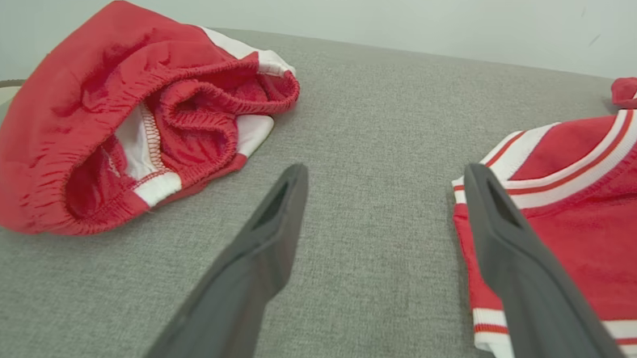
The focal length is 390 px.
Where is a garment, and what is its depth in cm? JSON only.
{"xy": [138, 118], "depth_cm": 20.3}
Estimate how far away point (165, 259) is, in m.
0.175
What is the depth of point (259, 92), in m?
0.251
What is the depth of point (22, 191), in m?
0.162
